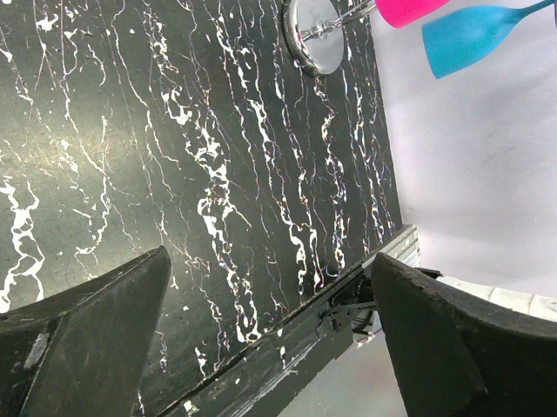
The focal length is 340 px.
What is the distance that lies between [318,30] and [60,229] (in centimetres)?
48.1

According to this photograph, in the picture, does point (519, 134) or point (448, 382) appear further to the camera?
point (519, 134)

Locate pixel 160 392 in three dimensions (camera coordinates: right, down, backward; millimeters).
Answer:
(-126, 204, -379)

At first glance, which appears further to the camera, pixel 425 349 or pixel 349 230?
pixel 349 230

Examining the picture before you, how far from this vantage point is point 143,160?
371 millimetres

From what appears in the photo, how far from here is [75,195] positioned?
12.68 inches

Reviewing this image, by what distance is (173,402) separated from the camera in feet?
1.28

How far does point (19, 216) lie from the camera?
29.1 cm

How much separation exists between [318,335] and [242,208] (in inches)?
10.77

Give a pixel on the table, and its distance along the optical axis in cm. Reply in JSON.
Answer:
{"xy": [270, 261], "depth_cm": 50.4}

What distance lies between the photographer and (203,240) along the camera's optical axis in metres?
0.42

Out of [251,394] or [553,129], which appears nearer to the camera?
[251,394]

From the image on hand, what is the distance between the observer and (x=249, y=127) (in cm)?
48.1

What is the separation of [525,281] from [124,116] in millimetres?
830

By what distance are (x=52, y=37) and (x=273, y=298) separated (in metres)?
0.41

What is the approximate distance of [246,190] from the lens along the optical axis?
1.561 feet

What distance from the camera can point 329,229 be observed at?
24.10 inches

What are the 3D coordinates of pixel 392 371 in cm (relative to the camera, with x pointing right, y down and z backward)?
(27.5, 37.0, -77.8)
